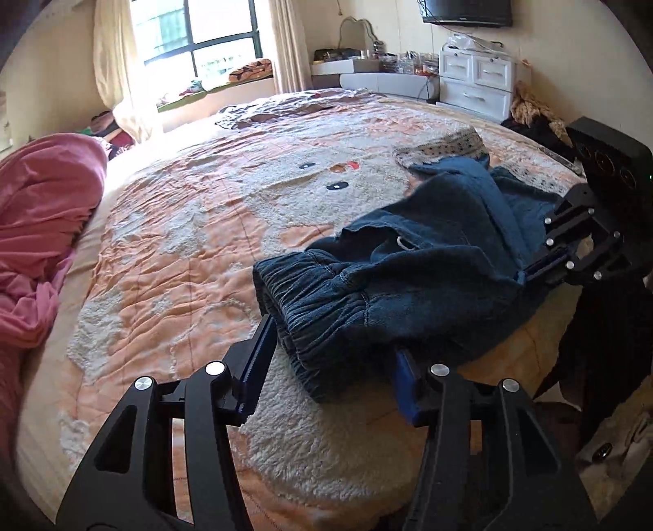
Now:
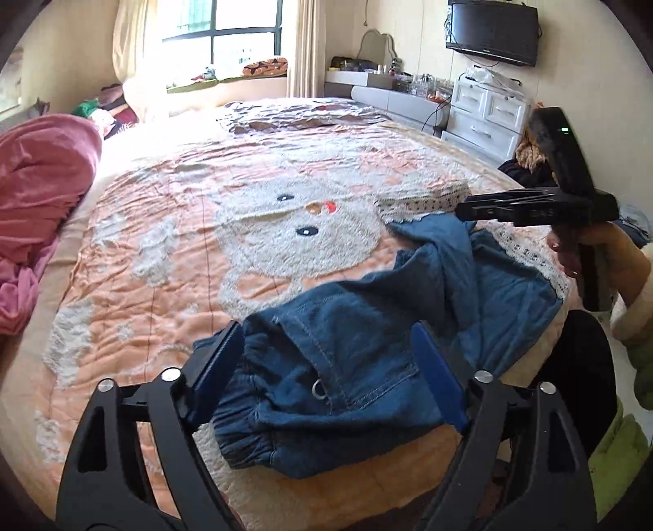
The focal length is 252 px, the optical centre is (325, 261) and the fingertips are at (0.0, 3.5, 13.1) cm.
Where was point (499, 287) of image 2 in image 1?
[529, 210]
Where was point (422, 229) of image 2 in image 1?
[443, 165]
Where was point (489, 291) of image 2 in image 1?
[521, 213]
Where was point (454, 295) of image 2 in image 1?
[493, 212]
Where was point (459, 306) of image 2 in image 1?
[500, 222]
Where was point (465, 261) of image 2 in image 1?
[492, 187]
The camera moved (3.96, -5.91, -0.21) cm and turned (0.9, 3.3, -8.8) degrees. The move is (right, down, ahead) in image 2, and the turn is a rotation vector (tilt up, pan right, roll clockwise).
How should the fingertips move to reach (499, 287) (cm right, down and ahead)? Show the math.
In image 1: (529, 210)
Lens distortion: too large to triangulate
Estimated depth ≈ 27.3 cm
Right of the camera ≈ 22.9 cm
Down from the camera ≈ 3.5 cm
Offset = (right, down, depth) - fingertips = (22.9, 3.5, 27.3) - (0.0, 3.5, 13.1) = (22.9, 0.0, 14.2) cm
Is that point where the fingertips would close? no
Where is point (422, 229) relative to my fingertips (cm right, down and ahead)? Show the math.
In image 1: (443, 165)
Lens distortion: too large to triangulate
Estimated depth ≈ 33.5 cm
Right of the camera ≈ 13.6 cm
Down from the camera ≈ -4.5 cm
Offset = (right, down, depth) - fingertips = (13.6, -4.5, 33.5) - (0.0, 3.5, 13.1) = (13.6, -8.0, 20.4) cm
Is that point where the fingertips would close? no
